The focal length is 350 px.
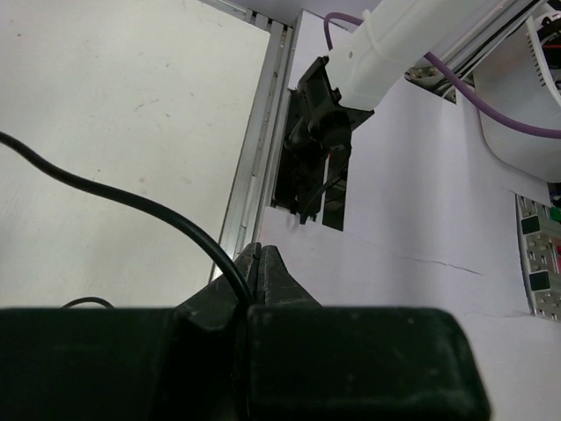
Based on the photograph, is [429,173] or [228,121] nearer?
[228,121]

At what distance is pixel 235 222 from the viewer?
0.442 m

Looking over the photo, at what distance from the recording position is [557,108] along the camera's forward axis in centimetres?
55.9

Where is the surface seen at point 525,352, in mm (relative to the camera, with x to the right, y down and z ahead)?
(395, 229, 557)

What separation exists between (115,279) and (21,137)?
191 millimetres

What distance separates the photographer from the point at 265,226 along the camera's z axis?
0.450m

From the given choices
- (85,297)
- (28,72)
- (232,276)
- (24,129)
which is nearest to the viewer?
(232,276)

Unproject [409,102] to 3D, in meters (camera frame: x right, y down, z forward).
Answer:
(0.243, -0.204, 0.658)

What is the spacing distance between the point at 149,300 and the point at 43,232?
130 mm

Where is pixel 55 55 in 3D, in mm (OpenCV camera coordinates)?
(-282, -194, 424)

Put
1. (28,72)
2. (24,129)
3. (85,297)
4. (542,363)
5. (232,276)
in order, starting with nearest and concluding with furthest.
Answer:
(232,276) → (85,297) → (24,129) → (28,72) → (542,363)

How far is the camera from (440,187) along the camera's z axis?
61.4 cm

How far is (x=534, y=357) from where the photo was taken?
0.560 metres

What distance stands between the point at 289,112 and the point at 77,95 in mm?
285

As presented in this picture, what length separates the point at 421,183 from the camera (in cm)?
59.9

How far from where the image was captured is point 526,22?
2.048ft

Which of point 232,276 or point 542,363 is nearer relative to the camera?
point 232,276

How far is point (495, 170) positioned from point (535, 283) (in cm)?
22.4

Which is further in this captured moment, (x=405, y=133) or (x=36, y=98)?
(x=405, y=133)

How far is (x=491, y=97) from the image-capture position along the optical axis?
69.5 cm

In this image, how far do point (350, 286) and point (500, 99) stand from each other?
500mm

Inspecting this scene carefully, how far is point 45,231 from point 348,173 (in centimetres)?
40.8

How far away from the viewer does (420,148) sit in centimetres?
62.8
